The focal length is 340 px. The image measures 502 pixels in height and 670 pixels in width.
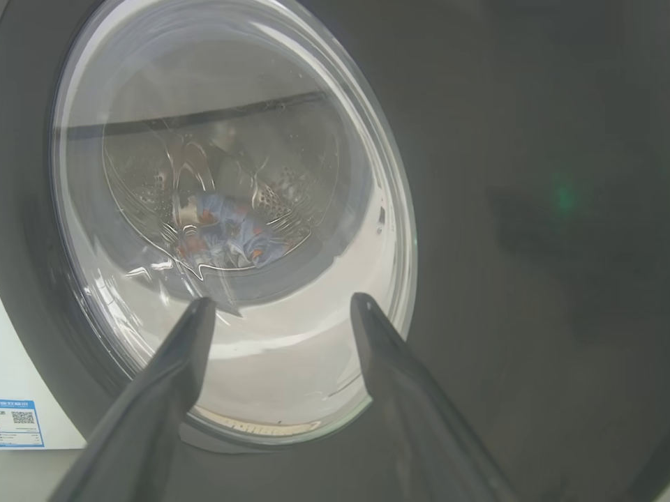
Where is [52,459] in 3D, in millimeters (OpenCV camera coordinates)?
(-426, 319, 456)

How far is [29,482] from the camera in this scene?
16.63 inches

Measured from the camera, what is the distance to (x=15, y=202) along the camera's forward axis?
261 millimetres

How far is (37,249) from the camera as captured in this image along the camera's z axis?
0.928 ft

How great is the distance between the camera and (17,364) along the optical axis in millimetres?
366

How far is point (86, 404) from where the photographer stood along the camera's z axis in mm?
293

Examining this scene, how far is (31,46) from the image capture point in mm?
215

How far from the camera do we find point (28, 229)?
275mm

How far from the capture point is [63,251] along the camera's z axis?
0.953 feet

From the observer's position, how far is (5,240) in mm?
271
